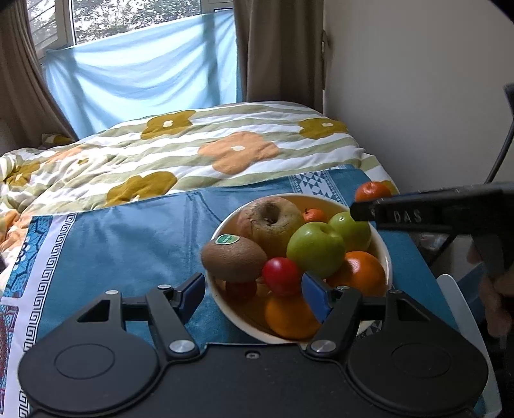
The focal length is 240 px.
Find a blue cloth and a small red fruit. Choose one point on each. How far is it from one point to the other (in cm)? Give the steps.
Blue cloth: pixel (181, 64), depth ≈ 121.9 cm
Small red fruit: pixel (281, 273), depth ≈ 19.0 cm
Gap in the image plane ≈ 113.8 cm
Depth gap = 121.9 - 19.0 = 102.9 cm
Distance = sqrt(gap in the image plane^2 + depth gap^2) = sqrt(113.8^2 + 102.9^2) = 153.4 cm
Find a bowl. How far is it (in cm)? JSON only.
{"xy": [247, 315], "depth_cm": 21.2}
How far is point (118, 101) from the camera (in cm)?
125.1
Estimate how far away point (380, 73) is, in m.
0.775
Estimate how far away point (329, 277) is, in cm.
20.9
